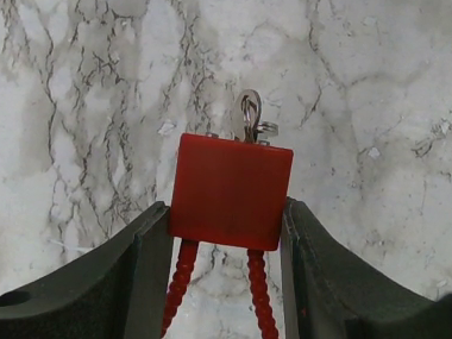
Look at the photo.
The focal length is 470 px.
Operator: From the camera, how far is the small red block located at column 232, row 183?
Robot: 133 mm
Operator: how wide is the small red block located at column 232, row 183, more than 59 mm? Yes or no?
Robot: no
